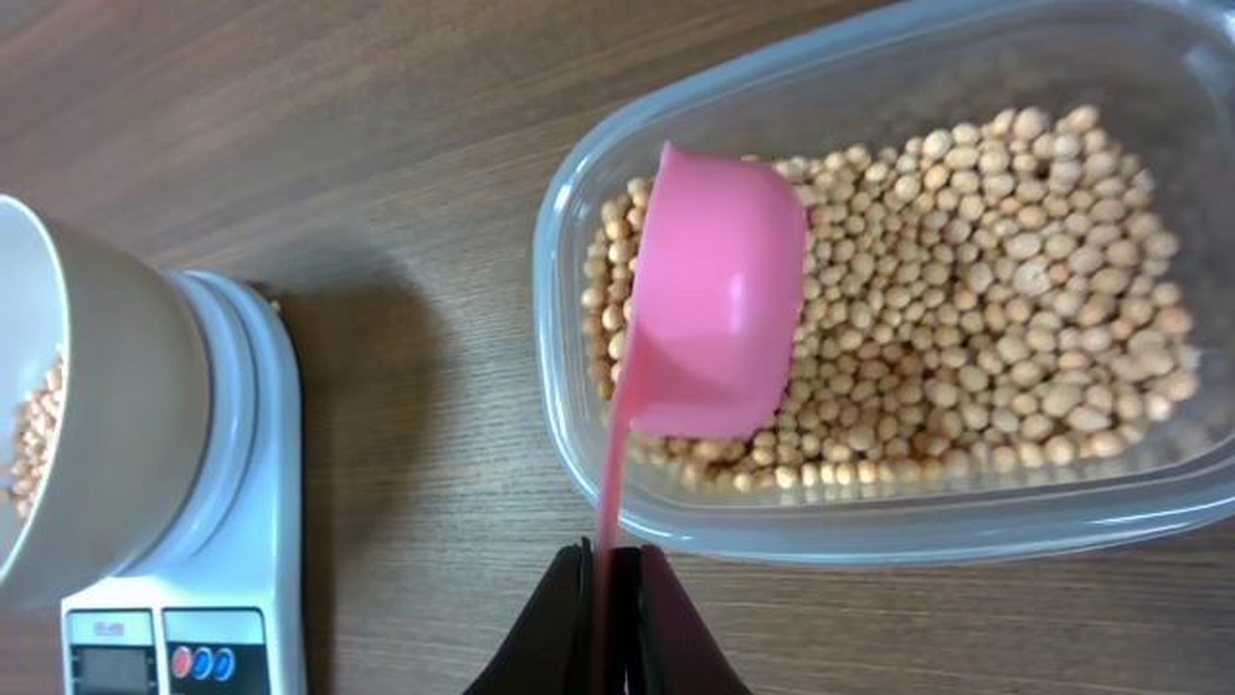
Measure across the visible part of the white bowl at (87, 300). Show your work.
Actual size ≈ 12.6 cm
Edges: (105, 246), (105, 576)
Size in pixels = 576 - 246 = 330 px
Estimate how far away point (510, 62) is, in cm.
27.8
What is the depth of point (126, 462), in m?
0.218
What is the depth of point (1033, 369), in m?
0.152
